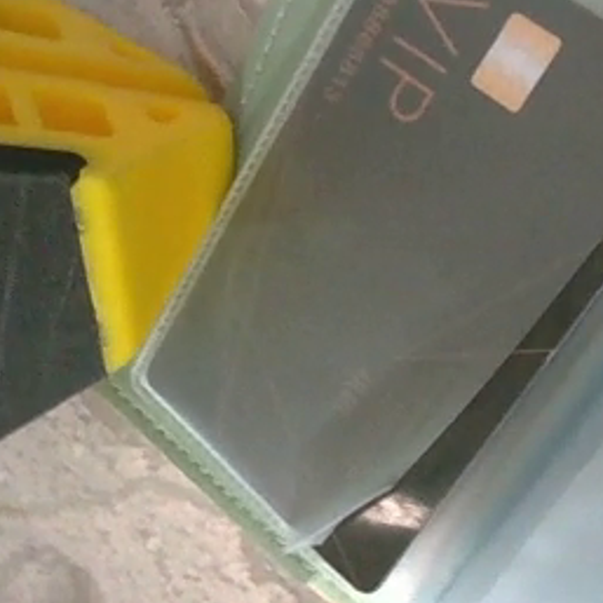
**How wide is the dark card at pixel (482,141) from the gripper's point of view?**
Something like 2.2 inches.

